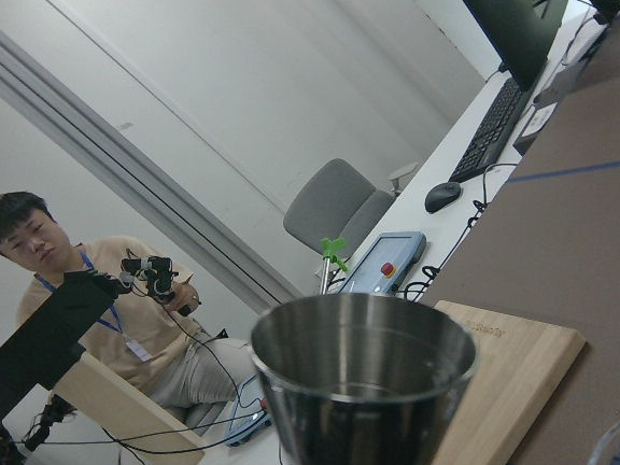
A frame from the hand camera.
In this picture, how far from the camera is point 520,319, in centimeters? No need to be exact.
54 centimeters
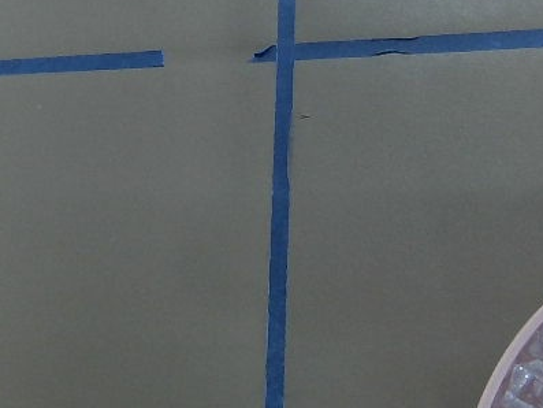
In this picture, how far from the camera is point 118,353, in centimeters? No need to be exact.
35 centimeters
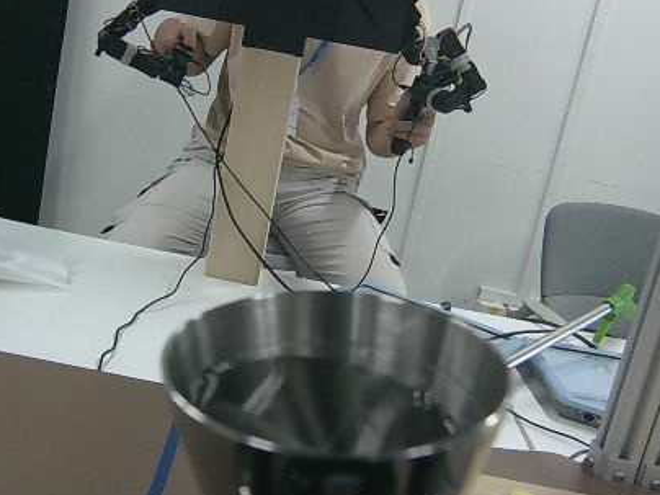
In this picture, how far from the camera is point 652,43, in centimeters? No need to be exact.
254 centimeters
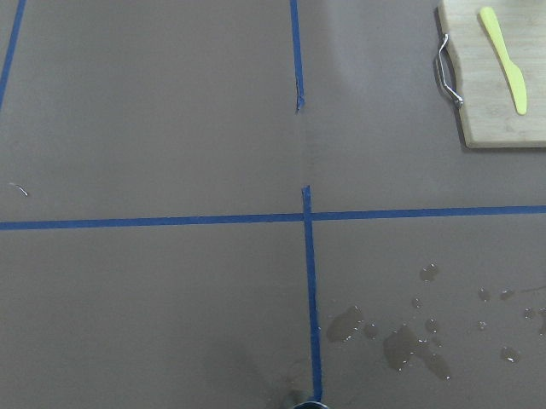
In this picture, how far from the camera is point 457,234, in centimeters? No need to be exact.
48 centimeters
